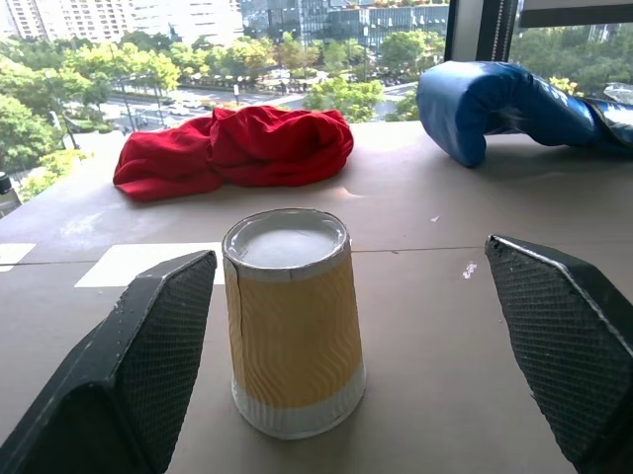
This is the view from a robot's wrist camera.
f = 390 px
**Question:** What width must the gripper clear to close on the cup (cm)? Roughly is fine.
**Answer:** Somewhere near 6 cm.

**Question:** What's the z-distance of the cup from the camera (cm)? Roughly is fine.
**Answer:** Its depth is about 15 cm.

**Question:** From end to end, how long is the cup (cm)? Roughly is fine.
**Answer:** close to 10 cm

